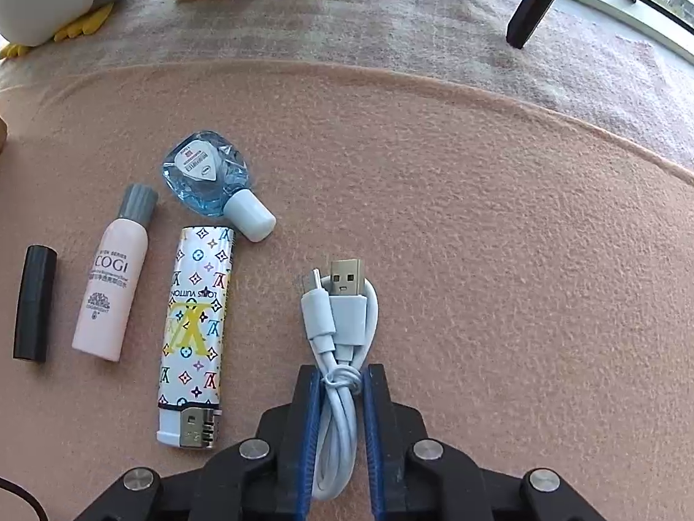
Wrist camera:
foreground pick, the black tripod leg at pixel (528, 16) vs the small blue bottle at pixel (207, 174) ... the small blue bottle
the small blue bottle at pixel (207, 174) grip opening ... 0.03 meters
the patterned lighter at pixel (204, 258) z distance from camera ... 0.13 meters
